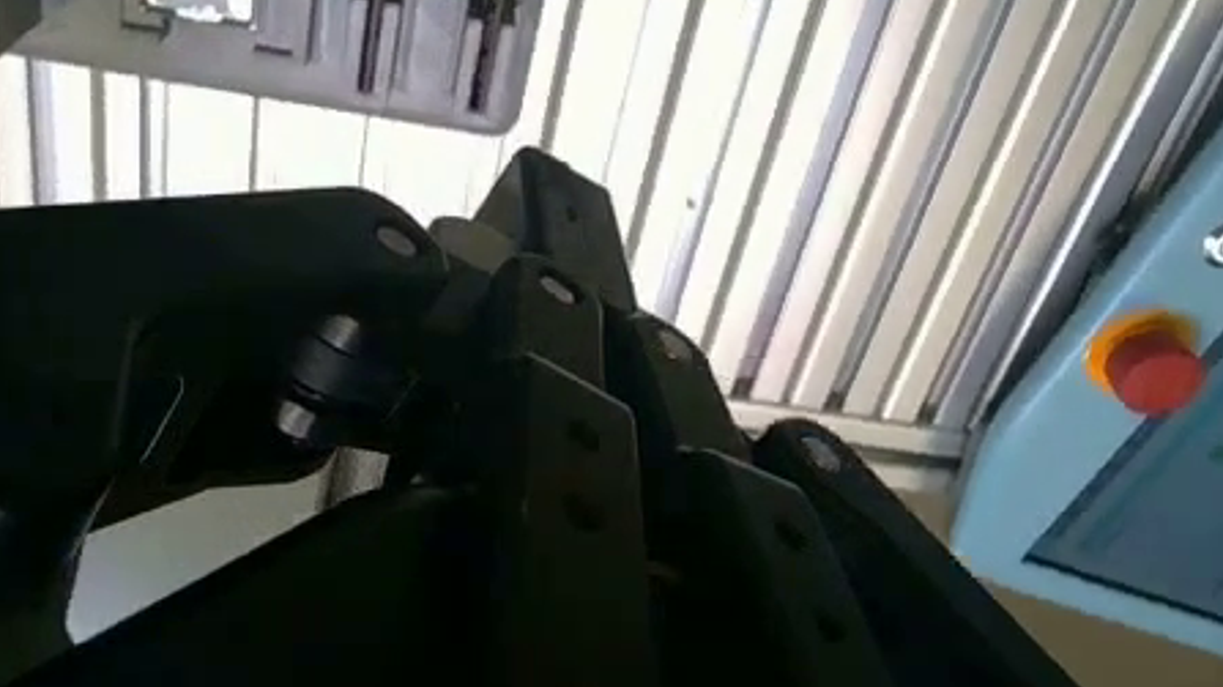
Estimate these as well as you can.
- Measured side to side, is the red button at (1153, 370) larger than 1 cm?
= yep
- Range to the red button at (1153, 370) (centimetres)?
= 37.0
